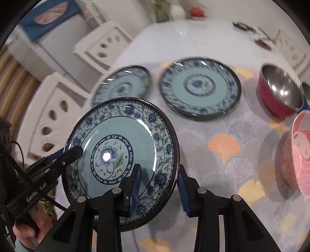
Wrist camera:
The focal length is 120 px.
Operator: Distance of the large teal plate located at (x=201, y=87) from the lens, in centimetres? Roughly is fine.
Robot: 22 cm
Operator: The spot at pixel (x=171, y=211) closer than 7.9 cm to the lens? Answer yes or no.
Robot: no
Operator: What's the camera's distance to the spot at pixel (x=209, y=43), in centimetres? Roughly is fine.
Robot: 29 cm
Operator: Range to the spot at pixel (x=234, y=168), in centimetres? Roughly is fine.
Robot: 15 cm
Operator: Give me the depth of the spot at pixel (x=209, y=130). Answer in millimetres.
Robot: 186 mm
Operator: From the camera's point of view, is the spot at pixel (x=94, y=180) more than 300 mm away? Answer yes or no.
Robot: no
